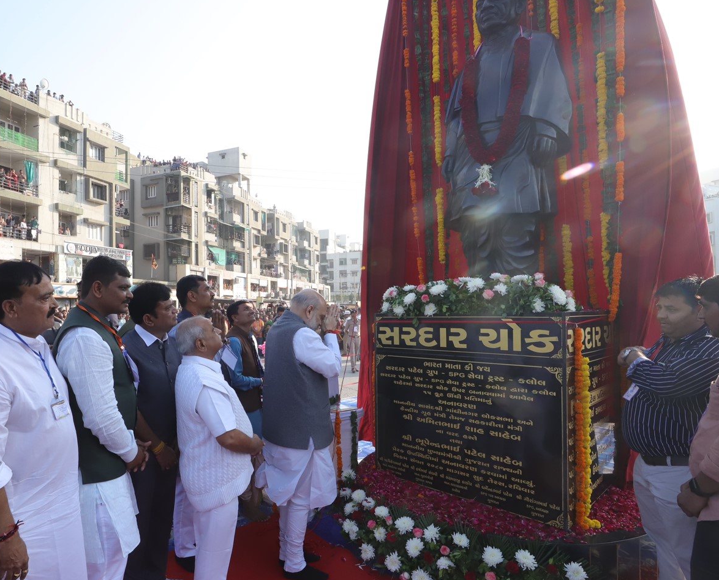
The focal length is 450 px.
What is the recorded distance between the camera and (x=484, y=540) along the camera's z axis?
9.50 ft

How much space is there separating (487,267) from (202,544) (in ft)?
10.0

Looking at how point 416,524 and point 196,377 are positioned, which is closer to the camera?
point 196,377

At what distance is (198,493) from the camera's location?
7.70 feet

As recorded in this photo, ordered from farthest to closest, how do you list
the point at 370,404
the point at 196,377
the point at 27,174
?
the point at 27,174 → the point at 370,404 → the point at 196,377

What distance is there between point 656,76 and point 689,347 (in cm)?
277

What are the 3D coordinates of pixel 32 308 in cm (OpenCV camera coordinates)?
(-131, 7, 181)

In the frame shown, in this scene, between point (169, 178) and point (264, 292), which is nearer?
point (169, 178)

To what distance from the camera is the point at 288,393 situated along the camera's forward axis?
3036 mm

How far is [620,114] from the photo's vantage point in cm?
389

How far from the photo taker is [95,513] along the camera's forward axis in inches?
80.1

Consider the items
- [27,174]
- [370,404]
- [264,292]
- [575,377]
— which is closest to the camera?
[575,377]

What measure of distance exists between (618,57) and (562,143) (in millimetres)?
951

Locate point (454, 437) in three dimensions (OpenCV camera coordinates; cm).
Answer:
(73, 113, 352)

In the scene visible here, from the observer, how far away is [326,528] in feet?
11.9

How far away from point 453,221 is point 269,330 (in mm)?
2113

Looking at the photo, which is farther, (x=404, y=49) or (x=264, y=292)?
(x=264, y=292)

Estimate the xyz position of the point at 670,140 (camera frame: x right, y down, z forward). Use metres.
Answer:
(2.58, -1.24, 3.76)

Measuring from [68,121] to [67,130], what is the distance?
0.68 metres

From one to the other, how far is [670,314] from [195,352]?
2515mm

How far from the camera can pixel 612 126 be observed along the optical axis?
13.8 feet

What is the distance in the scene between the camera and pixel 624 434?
2.56 meters

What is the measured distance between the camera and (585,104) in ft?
14.6
